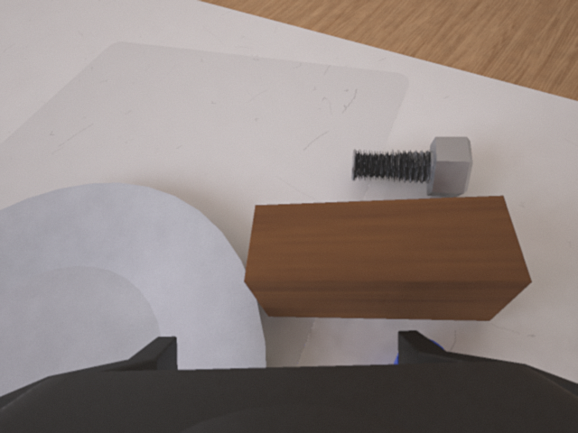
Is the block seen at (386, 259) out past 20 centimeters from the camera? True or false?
false
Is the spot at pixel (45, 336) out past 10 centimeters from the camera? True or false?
true
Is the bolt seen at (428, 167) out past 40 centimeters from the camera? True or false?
false
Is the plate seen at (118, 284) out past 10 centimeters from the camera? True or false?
true
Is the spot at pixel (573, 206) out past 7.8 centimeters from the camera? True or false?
true
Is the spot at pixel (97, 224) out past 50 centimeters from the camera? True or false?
false
